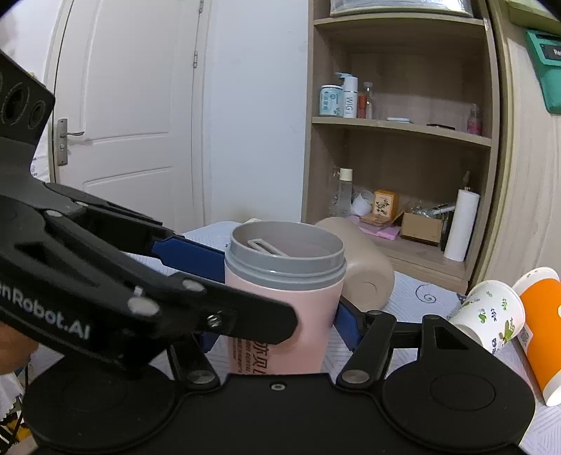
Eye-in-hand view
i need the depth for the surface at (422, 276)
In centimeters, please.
55.0
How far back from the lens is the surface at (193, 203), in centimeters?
140.6
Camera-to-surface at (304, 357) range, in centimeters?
11.4
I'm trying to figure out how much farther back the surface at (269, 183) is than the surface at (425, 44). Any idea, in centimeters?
70.9
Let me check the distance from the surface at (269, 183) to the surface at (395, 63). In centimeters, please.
77.6
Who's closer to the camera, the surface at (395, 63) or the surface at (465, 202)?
surface at (465, 202)
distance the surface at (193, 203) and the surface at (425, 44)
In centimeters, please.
132.9
